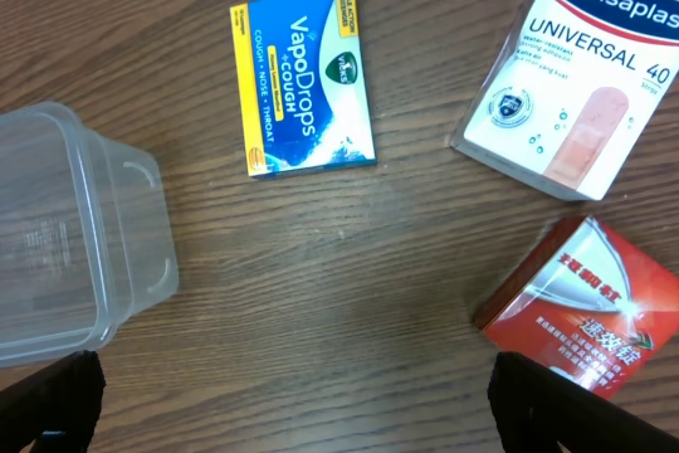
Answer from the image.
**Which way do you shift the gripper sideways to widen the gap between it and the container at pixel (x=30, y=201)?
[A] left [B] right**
B

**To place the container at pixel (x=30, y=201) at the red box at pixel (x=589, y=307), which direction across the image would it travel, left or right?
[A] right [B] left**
A

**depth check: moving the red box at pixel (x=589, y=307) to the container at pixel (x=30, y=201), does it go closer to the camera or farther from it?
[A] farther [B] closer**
A

